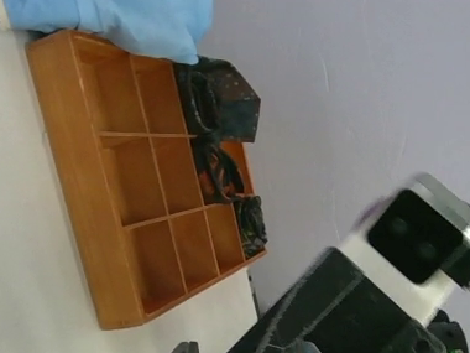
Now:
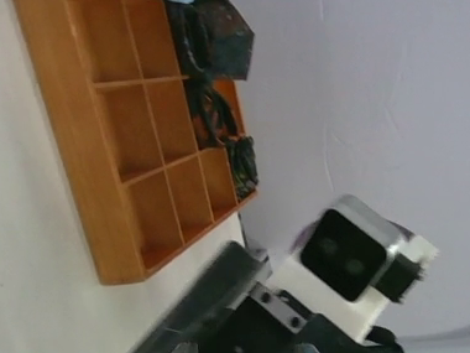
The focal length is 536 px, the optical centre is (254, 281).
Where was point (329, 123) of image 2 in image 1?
[337, 185]
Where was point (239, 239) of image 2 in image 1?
[247, 294]
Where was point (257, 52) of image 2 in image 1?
[263, 119]
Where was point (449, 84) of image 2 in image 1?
[453, 145]
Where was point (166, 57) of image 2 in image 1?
[173, 116]
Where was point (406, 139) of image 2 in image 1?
hidden
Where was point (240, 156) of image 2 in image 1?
[248, 214]
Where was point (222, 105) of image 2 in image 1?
[228, 164]
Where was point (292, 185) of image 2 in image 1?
[302, 247]
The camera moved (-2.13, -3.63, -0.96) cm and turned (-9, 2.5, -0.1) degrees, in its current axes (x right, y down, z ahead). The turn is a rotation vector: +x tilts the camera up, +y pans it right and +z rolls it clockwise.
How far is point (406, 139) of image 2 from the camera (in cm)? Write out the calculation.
In image 1: hidden, so can't triangulate
Estimated depth ≈ 80.1 cm
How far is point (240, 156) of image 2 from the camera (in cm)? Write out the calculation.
In image 1: (248, 214)
Lens distortion: small
Corrected for the turn = (248, 214) rotated by (9, -2.5, 0.1) degrees = (224, 126)
Shift in y = 126 - 156 = -30 px
Pixels from centre = 126 - 281 = -155 px
Depth = (focal length · move down - pixels from centre · move ahead) / shift = (536 · (-3.63) - (-155) · (-0.96)) / (-30) = (-1945.68 - 148.8) / (-30) = -2094.48 / (-30) = 69.8 cm
